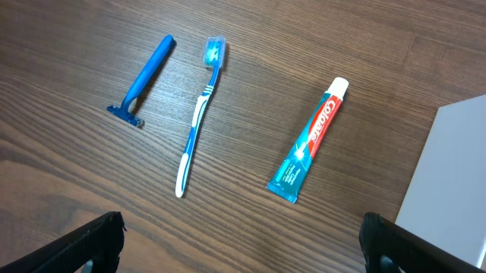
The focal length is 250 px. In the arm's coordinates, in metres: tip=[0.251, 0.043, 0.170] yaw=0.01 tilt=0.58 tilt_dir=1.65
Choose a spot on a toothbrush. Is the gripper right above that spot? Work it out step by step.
Toothbrush: at (213, 56)
Where the gripper would land: (249, 187)
Offset right in the image ≈ -0.042 m
Offset up in the image ≈ 0.146 m
Image right, in the arm's axes = (cos(yaw), sin(yaw)) = (cos(0.01), sin(0.01)) = (1.000, 0.010)
Image up, in the arm's axes = (-sin(yaw), cos(yaw)) = (-0.010, 1.000)
Move = offset right × image right + offset up × image up = -0.042 × (1.000, 0.010) + 0.146 × (-0.010, 1.000) = (-0.043, 0.146) m
Goal = tip + move = (0.251, 0.043) + (-0.043, 0.146) = (0.208, 0.189) m
Distance to move = √((-0.043)² + 0.146²) = 0.152 m
Lined up (within 0.02 m)? 0.152 ≥ 0.02, so no
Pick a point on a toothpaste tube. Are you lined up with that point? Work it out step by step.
Toothpaste tube: at (285, 182)
Where the gripper would land: (249, 187)
Offset right in the image ≈ 0.039 m
Offset up in the image ≈ 0.007 m
Image right, in the arm's axes = (cos(yaw), sin(yaw)) = (cos(0.01), sin(0.01)) = (1.000, 0.010)
Image up, in the arm's axes = (-sin(yaw), cos(yaw)) = (-0.010, 1.000)
Move = offset right × image right + offset up × image up = 0.039 × (1.000, 0.010) + 0.007 × (-0.010, 1.000) = (0.039, 0.007) m
Goal = tip + move = (0.251, 0.043) + (0.039, 0.007) = (0.290, 0.050) m
Distance to move = √(0.039² + 0.007²) = 0.040 m
Lined up (within 0.02 m)? 0.040 ≥ 0.02, so no
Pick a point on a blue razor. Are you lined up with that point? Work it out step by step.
Blue razor: at (120, 112)
Where the gripper would land: (249, 187)
Offset right in the image ≈ -0.146 m
Offset up in the image ≈ 0.081 m
Image right, in the arm's axes = (cos(yaw), sin(yaw)) = (cos(0.01), sin(0.01)) = (1.000, 0.010)
Image up, in the arm's axes = (-sin(yaw), cos(yaw)) = (-0.010, 1.000)
Move = offset right × image right + offset up × image up = -0.146 × (1.000, 0.010) + 0.081 × (-0.010, 1.000) = (-0.147, 0.080) m
Goal = tip + move = (0.251, 0.043) + (-0.147, 0.080) = (0.104, 0.123) m
Distance to move = √((-0.147)² + 0.080²) = 0.167 m
Lined up (within 0.02 m)? 0.167 ≥ 0.02, so no
